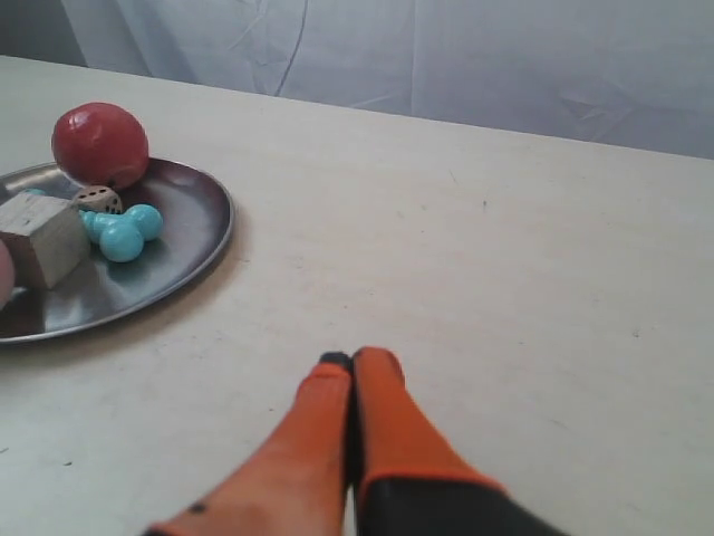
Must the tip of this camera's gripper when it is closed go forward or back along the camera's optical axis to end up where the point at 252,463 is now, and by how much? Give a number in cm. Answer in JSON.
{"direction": "back", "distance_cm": 4.6}

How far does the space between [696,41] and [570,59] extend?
136 millimetres

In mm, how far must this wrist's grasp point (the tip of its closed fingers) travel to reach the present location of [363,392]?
26

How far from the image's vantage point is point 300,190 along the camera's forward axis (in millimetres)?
539

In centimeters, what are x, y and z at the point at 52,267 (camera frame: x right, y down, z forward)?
(-22.4, 1.6, 41.1)

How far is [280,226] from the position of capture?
0.488 m

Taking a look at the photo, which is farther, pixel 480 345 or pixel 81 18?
pixel 81 18

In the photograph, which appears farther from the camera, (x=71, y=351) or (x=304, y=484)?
(x=71, y=351)

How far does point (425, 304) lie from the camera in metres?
0.404

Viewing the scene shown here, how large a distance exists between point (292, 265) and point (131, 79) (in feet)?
1.674

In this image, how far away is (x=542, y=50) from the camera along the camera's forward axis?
27.87 inches

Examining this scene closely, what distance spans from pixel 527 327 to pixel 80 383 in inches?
11.58

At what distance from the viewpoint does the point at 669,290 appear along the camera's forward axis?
0.418 m

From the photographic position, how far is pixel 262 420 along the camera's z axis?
0.321m

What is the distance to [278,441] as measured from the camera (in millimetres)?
80

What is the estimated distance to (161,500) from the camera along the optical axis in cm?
28.2

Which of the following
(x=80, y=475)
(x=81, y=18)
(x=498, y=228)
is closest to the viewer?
(x=80, y=475)

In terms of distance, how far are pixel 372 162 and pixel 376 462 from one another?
526 mm

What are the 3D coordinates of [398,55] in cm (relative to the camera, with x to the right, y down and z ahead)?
(6.2, -27.1, 78.6)

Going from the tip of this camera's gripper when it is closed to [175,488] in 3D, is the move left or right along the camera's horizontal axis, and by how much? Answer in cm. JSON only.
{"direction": "left", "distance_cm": 9.3}

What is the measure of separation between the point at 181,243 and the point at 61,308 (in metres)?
0.101

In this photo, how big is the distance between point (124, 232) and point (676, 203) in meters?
0.489

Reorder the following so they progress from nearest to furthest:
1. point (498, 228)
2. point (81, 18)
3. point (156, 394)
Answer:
point (156, 394), point (498, 228), point (81, 18)

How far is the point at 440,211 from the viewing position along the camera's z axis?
50.7 centimetres

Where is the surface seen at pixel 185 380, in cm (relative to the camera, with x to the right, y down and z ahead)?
(-10.6, 8.4, 34.6)

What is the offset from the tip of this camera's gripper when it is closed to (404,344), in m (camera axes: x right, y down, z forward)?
(0.033, 0.035, 0.251)

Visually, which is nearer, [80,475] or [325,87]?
[80,475]
